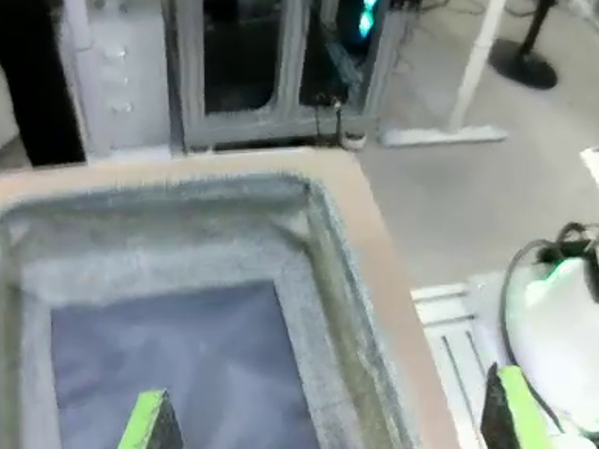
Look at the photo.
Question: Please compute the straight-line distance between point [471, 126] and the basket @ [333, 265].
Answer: 1638 mm

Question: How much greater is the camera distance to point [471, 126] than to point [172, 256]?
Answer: 1461 mm

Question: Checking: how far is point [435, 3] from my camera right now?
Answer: 2395 mm

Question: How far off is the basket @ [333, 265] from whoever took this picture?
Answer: 355 mm

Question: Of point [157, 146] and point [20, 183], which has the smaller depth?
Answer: Point [20, 183]

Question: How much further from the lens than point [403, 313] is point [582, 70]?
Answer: 1866 mm

